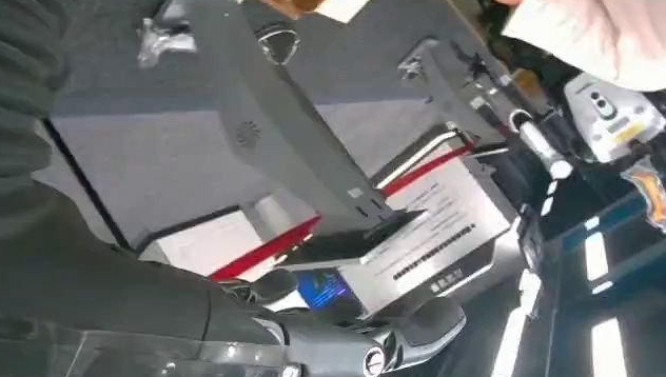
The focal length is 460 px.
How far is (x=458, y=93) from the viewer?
3485 millimetres

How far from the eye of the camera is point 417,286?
9.078 metres

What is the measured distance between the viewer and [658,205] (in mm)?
1763

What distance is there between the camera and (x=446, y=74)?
3.482m

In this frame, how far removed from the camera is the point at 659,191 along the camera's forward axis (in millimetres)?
1759

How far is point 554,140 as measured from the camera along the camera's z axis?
1965 millimetres

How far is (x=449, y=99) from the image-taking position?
3511 mm
